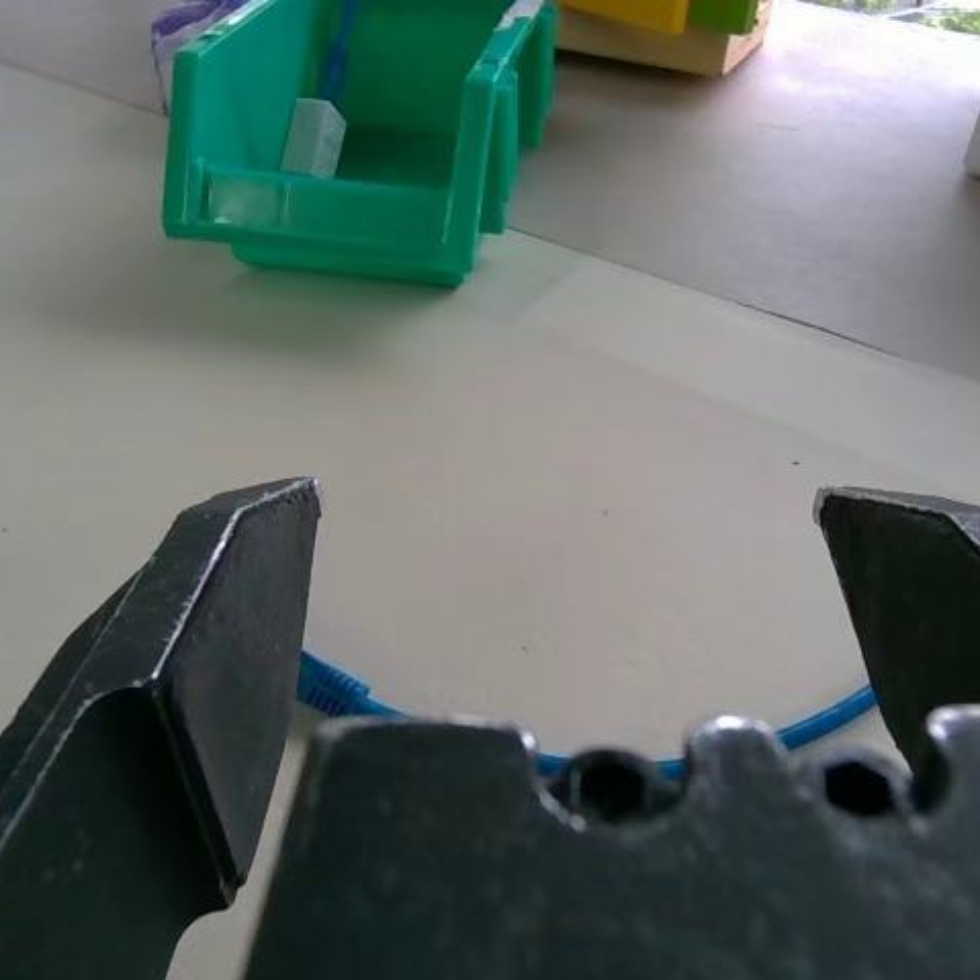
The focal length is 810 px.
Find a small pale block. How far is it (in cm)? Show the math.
Position in the image: (312, 138)
Opposite edges: (288, 132), (340, 143)
Apparent span = √((340 - 288)² + (143 - 132)²) = 53 px
Actual span ≈ 2.3 cm
Depth = focal length × actual span / apparent span = 810 × 2.3 / 53 = 35.2 cm
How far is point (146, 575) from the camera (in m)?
0.069
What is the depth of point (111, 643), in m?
0.062
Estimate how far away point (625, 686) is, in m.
0.199
